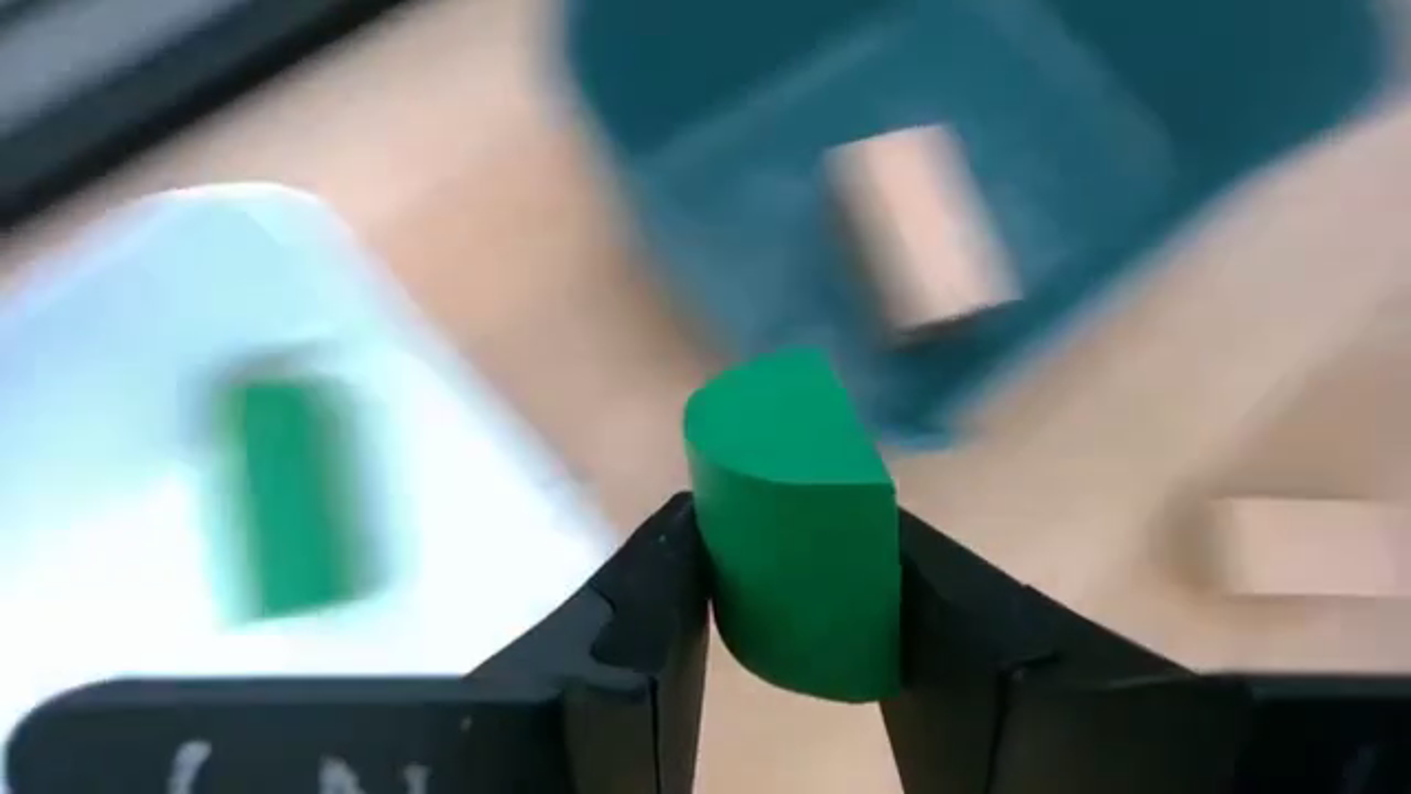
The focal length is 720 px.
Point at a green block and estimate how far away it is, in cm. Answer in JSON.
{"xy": [790, 481], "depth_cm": 7.9}
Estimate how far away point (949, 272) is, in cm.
21.5
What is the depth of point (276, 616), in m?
0.190
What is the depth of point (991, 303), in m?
0.214
